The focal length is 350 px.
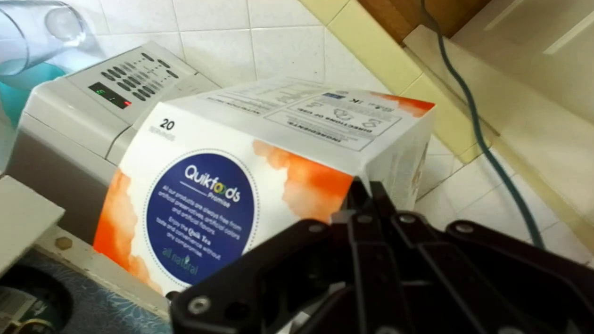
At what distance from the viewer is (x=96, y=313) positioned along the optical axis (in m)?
0.293

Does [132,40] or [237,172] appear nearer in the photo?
[237,172]

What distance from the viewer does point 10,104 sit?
509mm

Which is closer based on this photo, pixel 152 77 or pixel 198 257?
pixel 198 257

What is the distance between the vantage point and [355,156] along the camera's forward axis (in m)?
0.171

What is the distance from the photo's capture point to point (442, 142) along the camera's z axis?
0.583m

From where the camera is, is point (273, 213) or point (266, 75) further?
point (266, 75)

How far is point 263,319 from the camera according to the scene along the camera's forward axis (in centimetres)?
9.3

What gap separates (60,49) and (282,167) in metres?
0.492

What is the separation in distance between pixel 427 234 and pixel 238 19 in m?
0.477

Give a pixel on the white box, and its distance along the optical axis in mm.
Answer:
[274,154], 172 mm

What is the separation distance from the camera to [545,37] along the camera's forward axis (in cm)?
88.5

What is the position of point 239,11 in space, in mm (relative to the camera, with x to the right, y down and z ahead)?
(-84, -227, 503)

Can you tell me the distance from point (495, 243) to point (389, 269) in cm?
4.4

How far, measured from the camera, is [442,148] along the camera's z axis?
1.933 ft

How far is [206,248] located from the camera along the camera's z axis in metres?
0.174

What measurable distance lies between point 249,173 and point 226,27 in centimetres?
41.0

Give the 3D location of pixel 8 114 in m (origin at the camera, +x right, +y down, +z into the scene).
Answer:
(-0.437, -0.079, 0.530)
